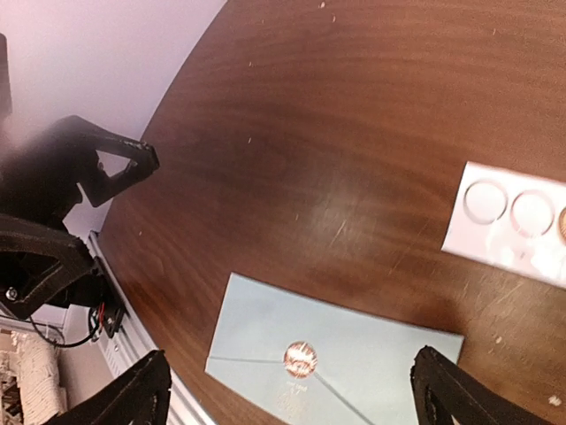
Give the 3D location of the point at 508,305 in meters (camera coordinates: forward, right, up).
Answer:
(0.150, 0.142, -0.061)

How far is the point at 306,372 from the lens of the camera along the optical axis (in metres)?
0.216

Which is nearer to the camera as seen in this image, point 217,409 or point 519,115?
point 519,115

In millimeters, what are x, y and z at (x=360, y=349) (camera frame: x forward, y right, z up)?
(199, 53, -101)

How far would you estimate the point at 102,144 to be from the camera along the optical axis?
6.82 inches

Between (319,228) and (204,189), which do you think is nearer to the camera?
(319,228)

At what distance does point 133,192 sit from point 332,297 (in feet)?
1.464

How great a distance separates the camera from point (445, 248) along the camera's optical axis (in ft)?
0.617

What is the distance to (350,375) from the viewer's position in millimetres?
195

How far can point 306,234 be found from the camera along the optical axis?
0.260m

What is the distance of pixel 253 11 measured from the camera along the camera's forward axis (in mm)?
489

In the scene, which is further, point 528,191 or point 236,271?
point 236,271

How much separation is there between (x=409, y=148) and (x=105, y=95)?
2.037 ft

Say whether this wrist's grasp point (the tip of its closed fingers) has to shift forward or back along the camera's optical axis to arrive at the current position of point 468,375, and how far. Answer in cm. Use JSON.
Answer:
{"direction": "back", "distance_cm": 2.6}

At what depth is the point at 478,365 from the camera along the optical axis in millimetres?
149

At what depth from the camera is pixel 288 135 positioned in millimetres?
313

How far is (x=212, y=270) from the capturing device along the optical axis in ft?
1.038

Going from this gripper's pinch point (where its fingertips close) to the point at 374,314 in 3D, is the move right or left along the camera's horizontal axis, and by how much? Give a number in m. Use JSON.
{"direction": "right", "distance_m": 0.062}

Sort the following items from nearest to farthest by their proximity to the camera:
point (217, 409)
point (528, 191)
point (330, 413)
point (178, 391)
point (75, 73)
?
point (528, 191) < point (330, 413) < point (217, 409) < point (178, 391) < point (75, 73)

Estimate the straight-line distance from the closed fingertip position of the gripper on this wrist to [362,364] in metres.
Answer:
0.128

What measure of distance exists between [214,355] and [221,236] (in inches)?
5.05

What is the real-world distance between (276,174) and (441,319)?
0.206m

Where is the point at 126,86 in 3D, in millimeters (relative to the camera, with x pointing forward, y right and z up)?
(570, -361, 280)

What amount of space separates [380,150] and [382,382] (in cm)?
18.2

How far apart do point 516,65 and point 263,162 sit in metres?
0.274

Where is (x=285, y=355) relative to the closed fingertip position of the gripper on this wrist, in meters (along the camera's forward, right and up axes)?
(0.139, -0.003, -0.066)

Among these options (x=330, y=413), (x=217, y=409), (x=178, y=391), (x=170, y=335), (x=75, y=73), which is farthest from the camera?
(x=75, y=73)
